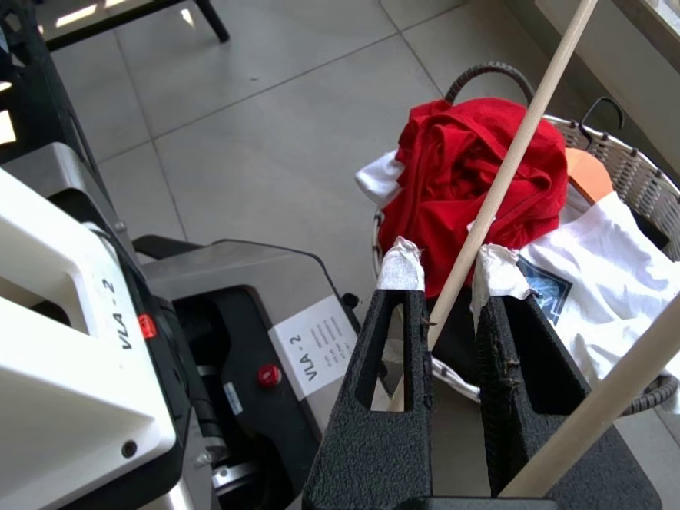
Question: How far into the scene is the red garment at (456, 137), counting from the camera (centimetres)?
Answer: 49.7 cm

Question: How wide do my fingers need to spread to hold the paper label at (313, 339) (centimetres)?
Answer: 9.7 cm

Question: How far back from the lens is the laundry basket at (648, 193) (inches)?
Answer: 22.9 in

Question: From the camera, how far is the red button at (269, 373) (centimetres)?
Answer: 61.0 cm

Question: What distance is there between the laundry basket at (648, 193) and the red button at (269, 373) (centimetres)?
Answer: 49.9 cm

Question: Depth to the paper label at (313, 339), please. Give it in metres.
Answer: 0.621 m

